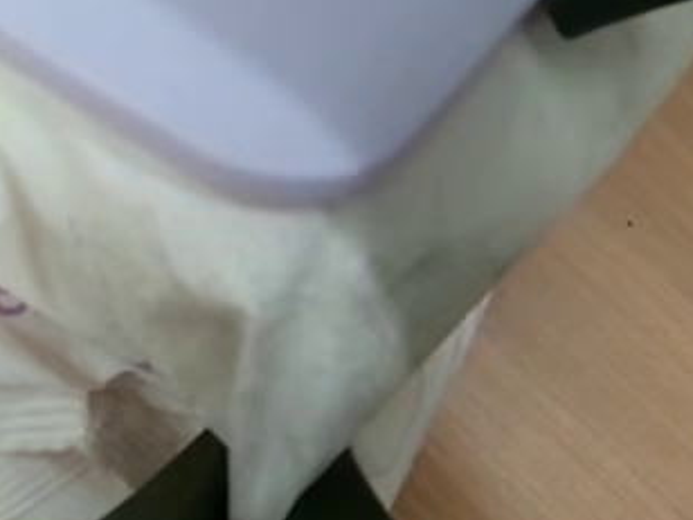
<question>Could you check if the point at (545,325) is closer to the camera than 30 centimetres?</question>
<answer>yes</answer>
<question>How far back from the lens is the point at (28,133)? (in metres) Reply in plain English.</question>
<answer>From the viewpoint of this photo, the point at (28,133) is 0.096 metres away.</answer>
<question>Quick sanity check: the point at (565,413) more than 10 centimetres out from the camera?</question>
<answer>yes</answer>
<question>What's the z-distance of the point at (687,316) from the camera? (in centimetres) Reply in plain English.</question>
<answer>The point at (687,316) sits 18.8 centimetres from the camera.</answer>
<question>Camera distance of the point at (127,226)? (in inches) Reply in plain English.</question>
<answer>The point at (127,226) appears at a camera distance of 3.7 inches.</answer>
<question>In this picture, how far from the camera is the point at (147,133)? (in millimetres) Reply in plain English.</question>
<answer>The point at (147,133) lies at roughly 90 millimetres from the camera.</answer>
